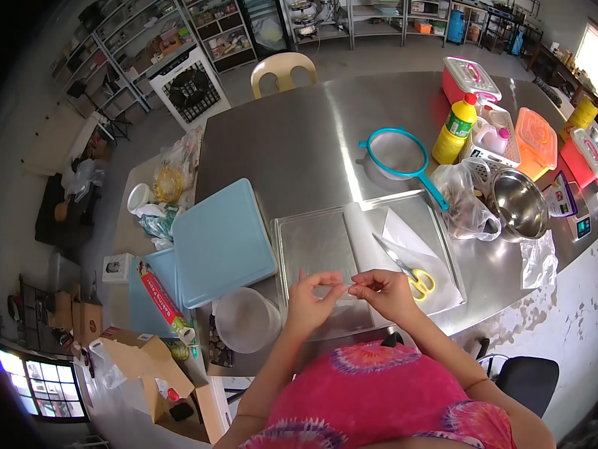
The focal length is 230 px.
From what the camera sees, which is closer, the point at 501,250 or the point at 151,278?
the point at 501,250

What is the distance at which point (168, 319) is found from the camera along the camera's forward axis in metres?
0.552

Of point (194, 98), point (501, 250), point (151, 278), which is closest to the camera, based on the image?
point (501, 250)

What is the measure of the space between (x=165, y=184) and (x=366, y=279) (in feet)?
2.653

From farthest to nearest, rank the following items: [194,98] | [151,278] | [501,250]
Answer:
[194,98], [151,278], [501,250]

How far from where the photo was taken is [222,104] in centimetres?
152.1

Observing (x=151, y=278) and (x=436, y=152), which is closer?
(x=436, y=152)

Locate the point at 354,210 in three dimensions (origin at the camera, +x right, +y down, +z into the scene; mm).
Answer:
(139, -36, 564)

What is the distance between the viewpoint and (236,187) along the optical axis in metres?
0.632

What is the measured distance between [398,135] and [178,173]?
2.571 ft

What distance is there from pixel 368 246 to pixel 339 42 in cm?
277.1

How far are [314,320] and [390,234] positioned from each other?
311mm

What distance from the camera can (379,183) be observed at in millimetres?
662

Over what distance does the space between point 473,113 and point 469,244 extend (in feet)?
1.181

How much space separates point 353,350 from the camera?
1.033 feet

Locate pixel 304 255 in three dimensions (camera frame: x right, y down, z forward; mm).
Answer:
(14, 78, 582)

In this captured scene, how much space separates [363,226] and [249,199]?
30.4 cm

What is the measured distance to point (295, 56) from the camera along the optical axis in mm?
1033

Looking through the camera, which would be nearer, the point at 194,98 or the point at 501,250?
the point at 501,250

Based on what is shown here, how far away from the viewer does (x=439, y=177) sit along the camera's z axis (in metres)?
0.520

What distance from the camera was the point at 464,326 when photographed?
41.4 cm

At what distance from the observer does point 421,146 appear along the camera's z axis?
1.842ft

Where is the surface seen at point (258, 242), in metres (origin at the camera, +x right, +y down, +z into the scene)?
(-0.099, 0.043, 0.556)
